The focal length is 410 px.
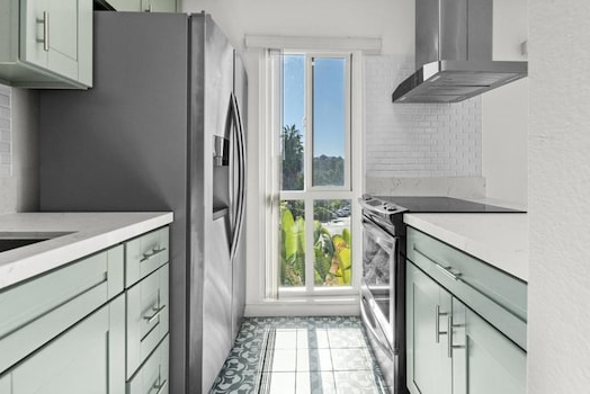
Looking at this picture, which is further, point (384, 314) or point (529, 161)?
point (384, 314)

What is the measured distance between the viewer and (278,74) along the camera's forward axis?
3.11 m

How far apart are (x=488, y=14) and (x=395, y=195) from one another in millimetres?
1408

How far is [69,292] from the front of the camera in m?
1.08

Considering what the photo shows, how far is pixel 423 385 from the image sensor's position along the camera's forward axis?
1.68 metres

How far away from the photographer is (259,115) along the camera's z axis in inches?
121

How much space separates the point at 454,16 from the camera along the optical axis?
2210 mm

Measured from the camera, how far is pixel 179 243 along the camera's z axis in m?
1.86

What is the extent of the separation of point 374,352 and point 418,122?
172 cm

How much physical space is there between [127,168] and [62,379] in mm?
1002

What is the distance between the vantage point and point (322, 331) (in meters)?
2.87

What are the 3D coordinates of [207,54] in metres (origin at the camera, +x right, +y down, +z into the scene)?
(-0.40, -0.65, 1.86)

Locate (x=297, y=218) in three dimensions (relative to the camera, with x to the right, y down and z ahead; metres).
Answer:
(0.02, 0.17, 3.22)

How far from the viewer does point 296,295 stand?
10.5 ft

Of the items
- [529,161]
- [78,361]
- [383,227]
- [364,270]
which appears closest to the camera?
[529,161]

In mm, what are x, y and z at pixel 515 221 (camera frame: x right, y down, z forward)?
(850, 93, 1542)

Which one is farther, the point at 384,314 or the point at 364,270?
the point at 364,270

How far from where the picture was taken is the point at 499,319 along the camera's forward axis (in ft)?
3.37

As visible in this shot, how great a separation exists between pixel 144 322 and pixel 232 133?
114 cm

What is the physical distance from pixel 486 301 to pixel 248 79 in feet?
8.05

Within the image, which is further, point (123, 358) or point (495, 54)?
point (495, 54)

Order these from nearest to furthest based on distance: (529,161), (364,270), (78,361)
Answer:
(529,161) < (78,361) < (364,270)

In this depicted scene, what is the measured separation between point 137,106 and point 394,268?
4.60 ft
